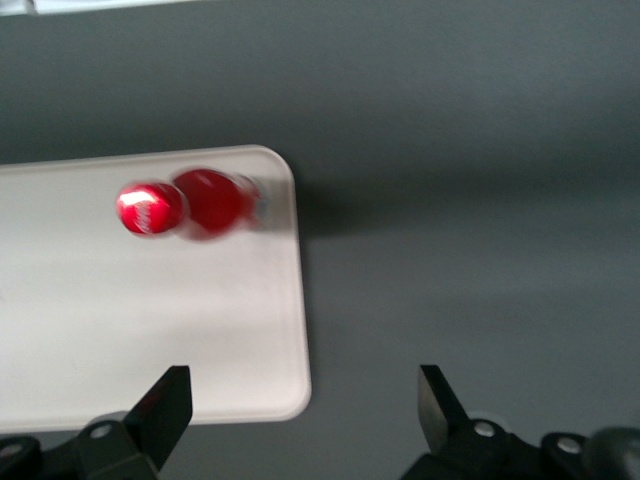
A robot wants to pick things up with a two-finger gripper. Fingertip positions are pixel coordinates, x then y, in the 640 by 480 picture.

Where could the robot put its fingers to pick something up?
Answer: [[165, 165], [173, 252]]

